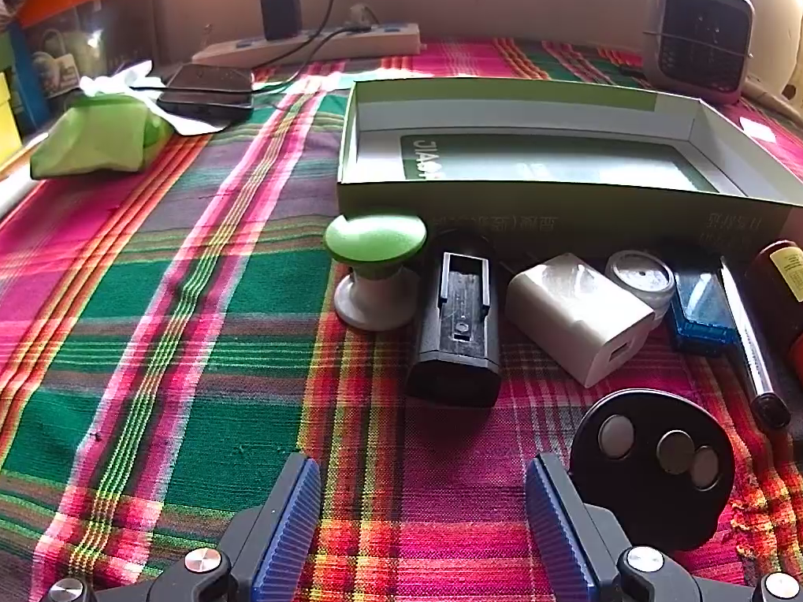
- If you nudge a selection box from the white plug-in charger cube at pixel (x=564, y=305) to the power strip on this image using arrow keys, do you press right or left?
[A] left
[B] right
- A
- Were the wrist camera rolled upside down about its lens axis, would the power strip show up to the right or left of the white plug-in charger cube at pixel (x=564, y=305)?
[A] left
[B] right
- B
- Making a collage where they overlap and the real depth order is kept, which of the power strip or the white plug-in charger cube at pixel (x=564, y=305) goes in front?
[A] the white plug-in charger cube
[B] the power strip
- A
